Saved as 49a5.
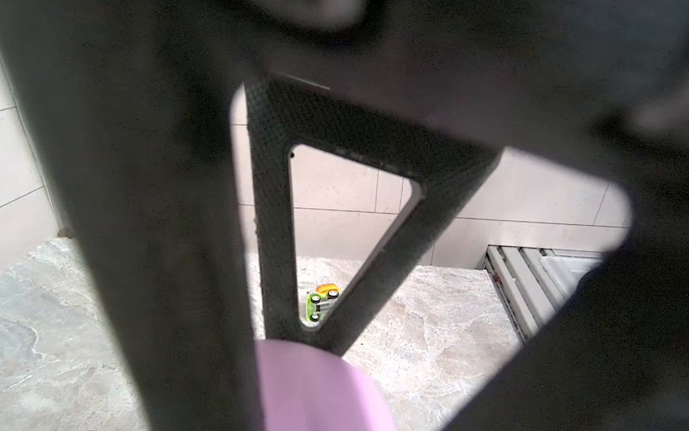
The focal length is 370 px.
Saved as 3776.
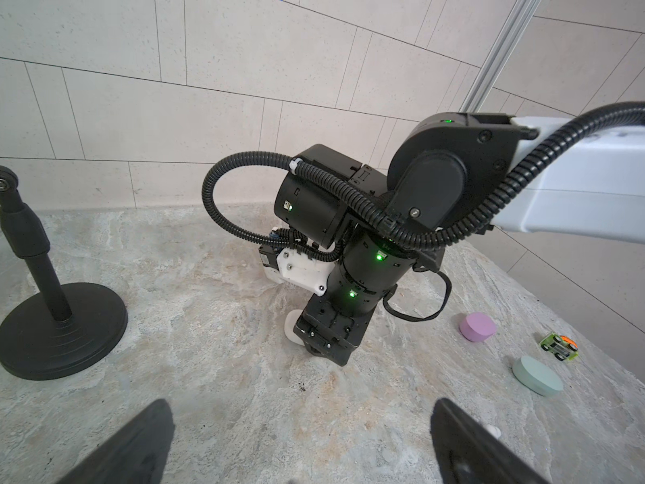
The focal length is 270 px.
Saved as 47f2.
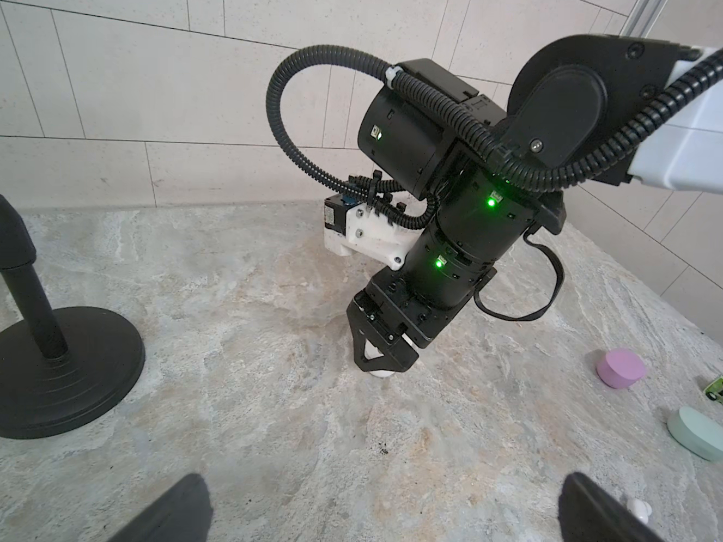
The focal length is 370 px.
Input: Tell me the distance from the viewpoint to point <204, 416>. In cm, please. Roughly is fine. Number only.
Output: 30
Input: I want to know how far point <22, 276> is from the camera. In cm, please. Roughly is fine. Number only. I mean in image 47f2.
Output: 26
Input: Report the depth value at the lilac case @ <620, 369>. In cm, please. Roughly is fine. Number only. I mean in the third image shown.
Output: 40
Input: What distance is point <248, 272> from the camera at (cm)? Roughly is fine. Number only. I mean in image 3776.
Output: 41
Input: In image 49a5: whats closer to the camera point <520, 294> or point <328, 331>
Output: point <328, 331>
